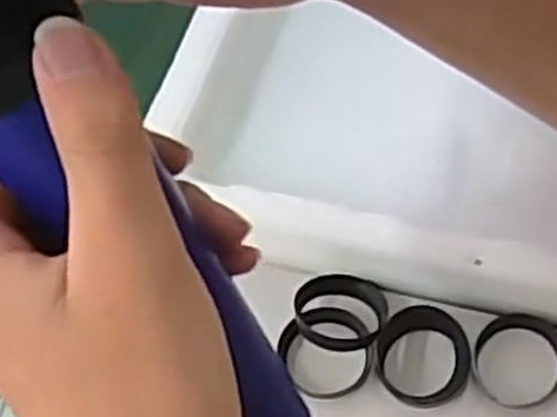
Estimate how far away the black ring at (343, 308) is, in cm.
41.3
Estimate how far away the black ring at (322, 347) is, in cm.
40.7
